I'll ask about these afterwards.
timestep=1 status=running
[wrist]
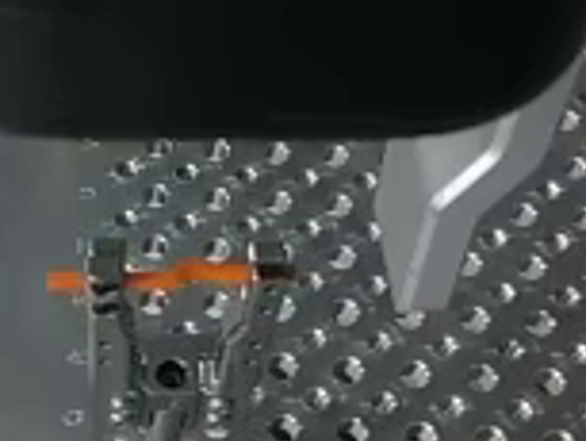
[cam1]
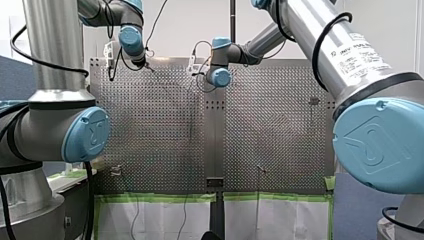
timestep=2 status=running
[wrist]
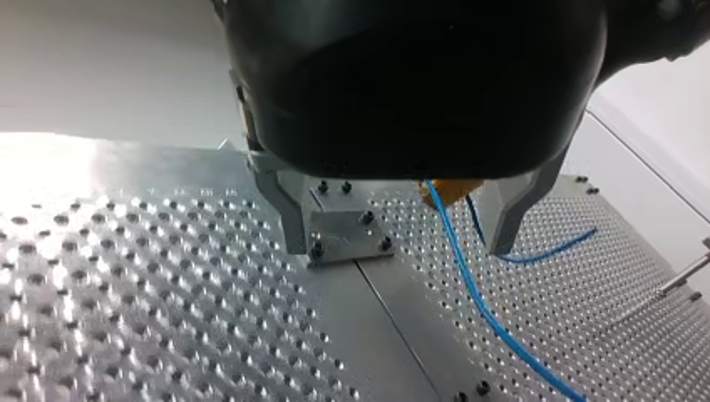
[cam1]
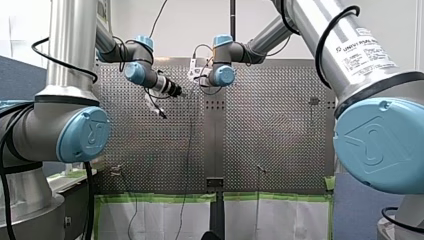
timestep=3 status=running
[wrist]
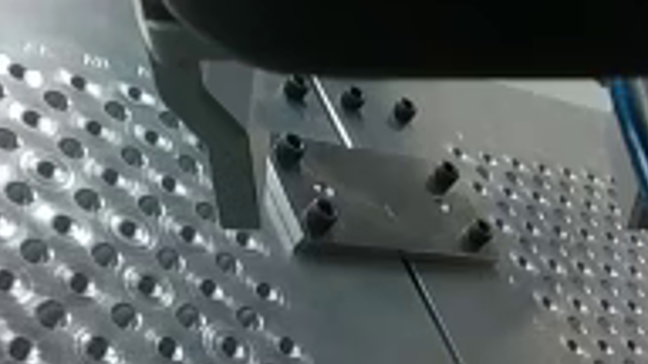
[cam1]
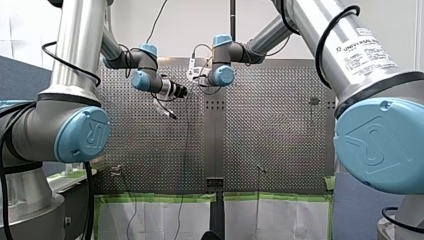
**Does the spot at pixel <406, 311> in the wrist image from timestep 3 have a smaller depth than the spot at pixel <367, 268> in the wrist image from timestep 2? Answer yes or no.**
yes

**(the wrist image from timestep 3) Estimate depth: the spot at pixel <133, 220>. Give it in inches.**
11.7in

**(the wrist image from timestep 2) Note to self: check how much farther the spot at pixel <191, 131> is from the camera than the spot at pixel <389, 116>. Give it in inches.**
13.8in

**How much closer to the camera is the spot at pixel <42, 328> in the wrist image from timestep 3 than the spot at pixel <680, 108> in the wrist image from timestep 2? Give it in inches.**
43.0in

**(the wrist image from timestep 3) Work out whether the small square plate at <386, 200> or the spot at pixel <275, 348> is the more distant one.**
the small square plate at <386, 200>

